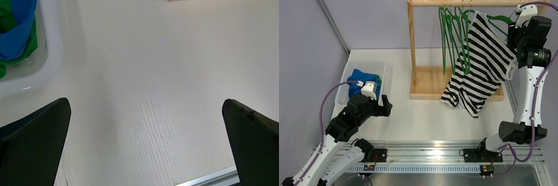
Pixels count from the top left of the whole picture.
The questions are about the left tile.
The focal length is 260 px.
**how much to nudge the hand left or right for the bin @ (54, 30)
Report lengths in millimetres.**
That's 94 millimetres to the left.

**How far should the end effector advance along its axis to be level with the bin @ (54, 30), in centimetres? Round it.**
11 centimetres ahead.

